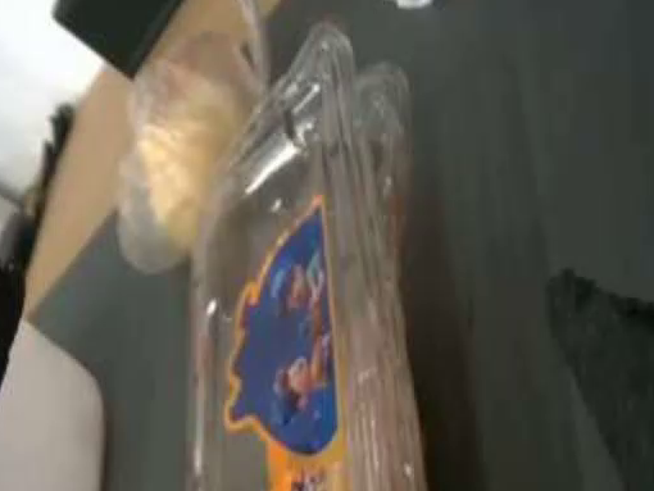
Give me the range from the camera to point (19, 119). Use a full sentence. Point (19, 119) sits 89.9 centimeters from the camera.
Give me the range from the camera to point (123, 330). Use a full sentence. Point (123, 330) sits 42.9 centimeters from the camera.
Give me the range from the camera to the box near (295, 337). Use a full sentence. The box near (295, 337) sits 21.9 centimeters from the camera.
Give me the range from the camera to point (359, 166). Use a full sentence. Point (359, 166) sits 24.0 centimeters from the camera.
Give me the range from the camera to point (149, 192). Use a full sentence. Point (149, 192) sits 35.1 centimeters from the camera.
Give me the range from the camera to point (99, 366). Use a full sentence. Point (99, 366) sits 44.2 centimeters from the camera.
